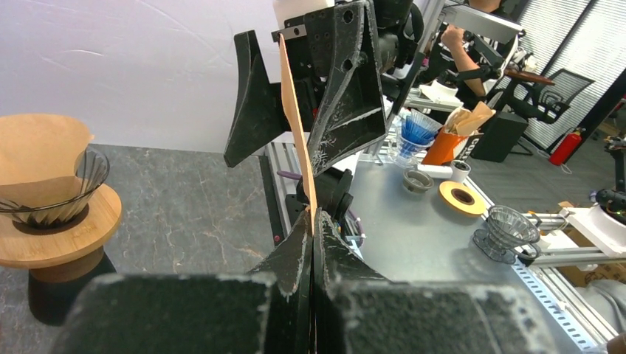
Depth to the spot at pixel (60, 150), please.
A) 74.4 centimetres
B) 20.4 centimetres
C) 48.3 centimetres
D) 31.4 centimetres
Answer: D)
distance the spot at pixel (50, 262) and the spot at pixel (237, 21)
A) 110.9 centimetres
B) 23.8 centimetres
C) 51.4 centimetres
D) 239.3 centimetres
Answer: C)
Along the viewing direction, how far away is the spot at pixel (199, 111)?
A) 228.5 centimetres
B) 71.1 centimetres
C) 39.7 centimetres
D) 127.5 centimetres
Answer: B)
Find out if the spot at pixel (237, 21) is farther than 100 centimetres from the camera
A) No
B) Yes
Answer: A)
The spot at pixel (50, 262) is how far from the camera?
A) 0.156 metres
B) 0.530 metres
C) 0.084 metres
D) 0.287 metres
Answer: D)
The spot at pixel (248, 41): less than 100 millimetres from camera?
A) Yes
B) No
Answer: B)
